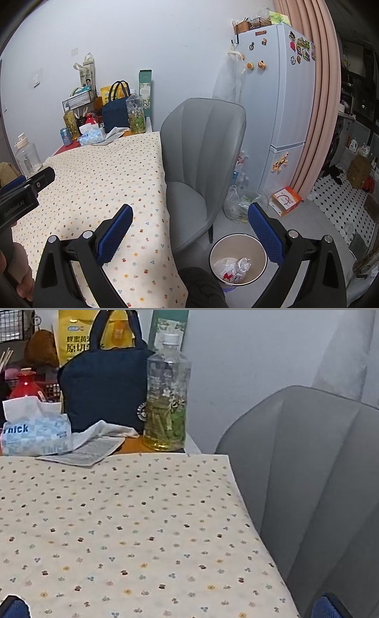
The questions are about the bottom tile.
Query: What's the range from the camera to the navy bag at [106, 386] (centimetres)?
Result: 72.4 cm.
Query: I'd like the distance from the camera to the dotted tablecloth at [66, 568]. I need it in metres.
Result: 0.368 m.
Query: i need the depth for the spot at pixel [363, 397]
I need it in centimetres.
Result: 119.3 cm.
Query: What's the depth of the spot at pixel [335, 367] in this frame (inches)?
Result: 45.3 in.
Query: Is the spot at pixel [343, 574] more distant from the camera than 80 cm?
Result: Nope.
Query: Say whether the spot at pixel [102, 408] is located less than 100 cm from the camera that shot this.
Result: Yep.
